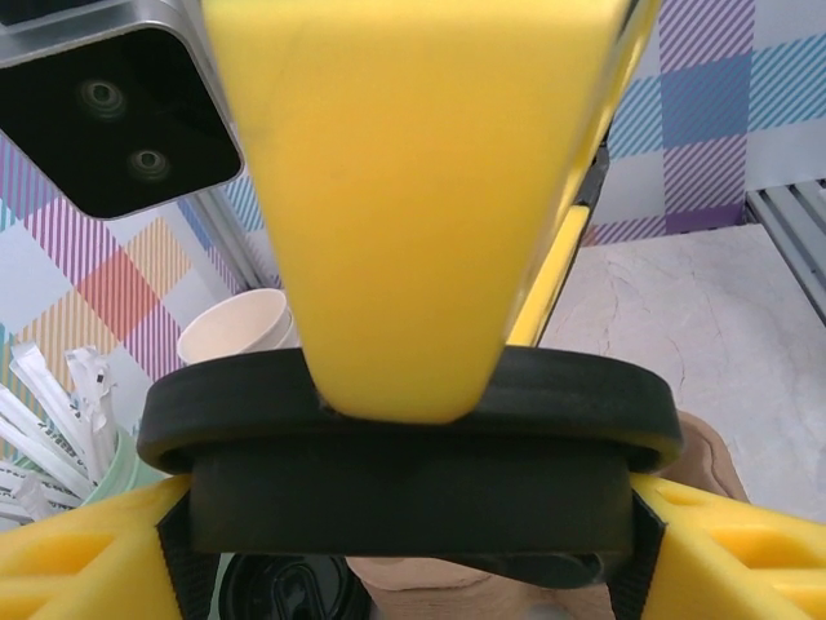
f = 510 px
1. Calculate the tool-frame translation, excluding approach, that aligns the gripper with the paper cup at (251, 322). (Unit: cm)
The in-plane displacement from the gripper axis to the paper cup at (251, 322) amounts to 11.4 centimeters left and 9.9 centimeters down.
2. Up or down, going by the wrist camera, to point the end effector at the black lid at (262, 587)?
To point straight at the black lid at (262, 587), the robot's hand shifts in its camera picture down.
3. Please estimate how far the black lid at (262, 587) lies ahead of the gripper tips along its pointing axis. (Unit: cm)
The fingertips would draw even with the black lid at (262, 587) after a forward move of 15.3 centimeters.
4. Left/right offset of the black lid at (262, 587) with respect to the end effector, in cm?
For the fingers to line up with the black lid at (262, 587), the hand should shift 9.6 centimeters left.
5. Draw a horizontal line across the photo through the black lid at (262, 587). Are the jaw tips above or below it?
The jaw tips appear above the black lid at (262, 587) in the photo.
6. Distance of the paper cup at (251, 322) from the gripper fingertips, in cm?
The paper cup at (251, 322) sits 30.6 centimeters from the gripper's fingertips.
